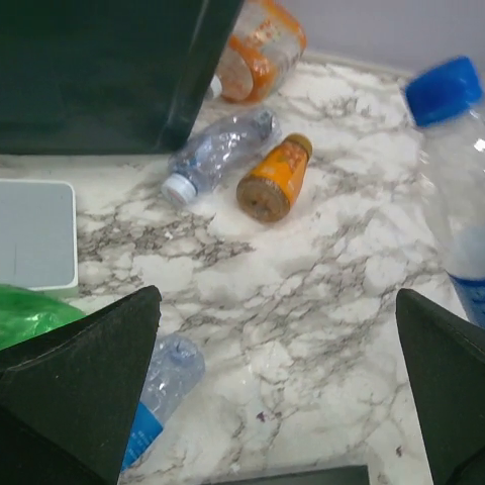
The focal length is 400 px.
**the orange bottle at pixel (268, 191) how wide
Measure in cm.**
about 5cm

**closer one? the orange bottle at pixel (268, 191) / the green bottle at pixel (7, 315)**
the green bottle

